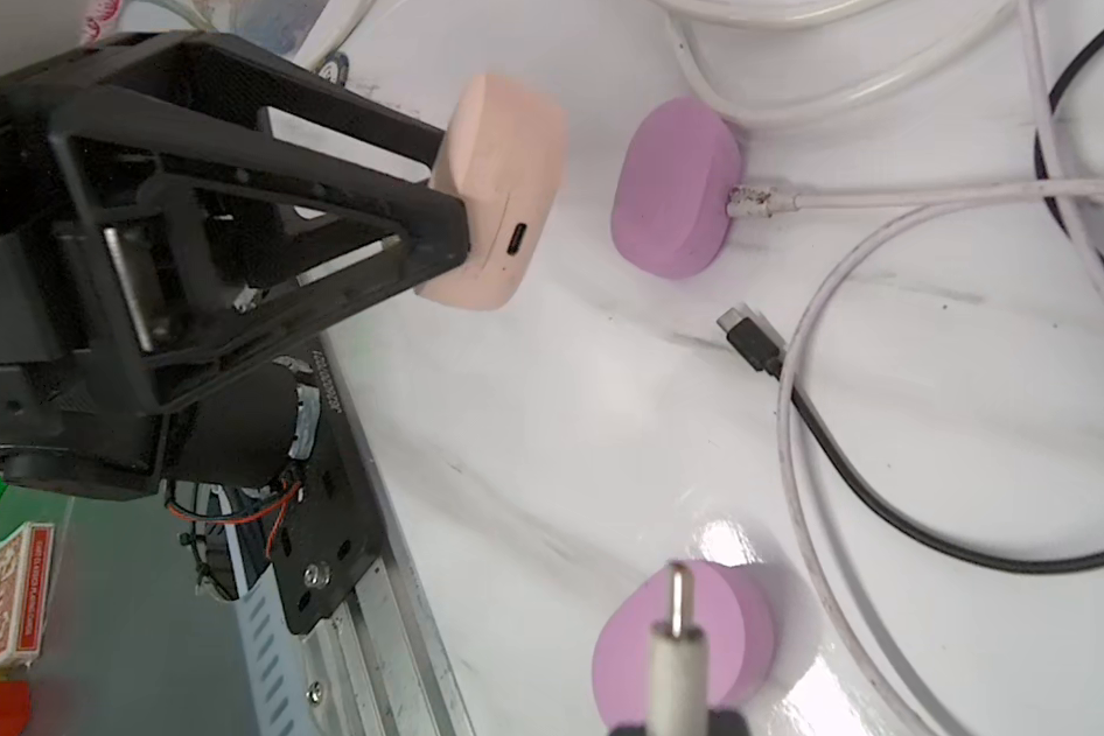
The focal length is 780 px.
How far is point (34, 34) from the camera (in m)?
0.173
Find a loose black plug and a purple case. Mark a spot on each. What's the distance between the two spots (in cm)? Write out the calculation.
Loose black plug: at (749, 338), depth: about 25.7 cm
Purple case: at (675, 187), depth: about 27.0 cm
Difference in the image plane: about 5.4 cm
Depth difference = 27.0 - 25.7 = 1.3 cm
Straight-line distance = sqrt(difference in the image plane^2 + depth difference^2) = sqrt(5.4^2 + 1.3^2) = 5.6 cm
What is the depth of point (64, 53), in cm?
18.6
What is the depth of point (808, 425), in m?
0.242
